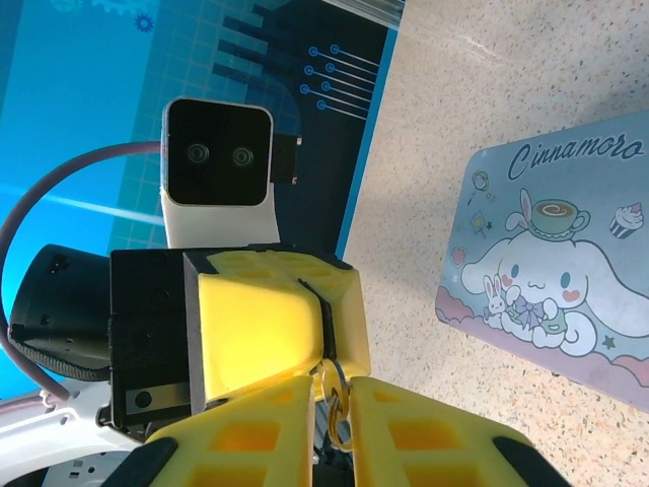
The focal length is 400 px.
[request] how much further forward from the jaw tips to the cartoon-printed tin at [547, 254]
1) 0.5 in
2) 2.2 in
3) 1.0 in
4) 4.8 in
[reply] 4)
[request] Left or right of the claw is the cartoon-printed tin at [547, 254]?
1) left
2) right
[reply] 2)
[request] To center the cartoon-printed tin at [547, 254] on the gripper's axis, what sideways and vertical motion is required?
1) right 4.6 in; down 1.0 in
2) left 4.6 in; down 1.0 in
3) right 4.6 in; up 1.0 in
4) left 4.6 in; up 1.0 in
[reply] 1)
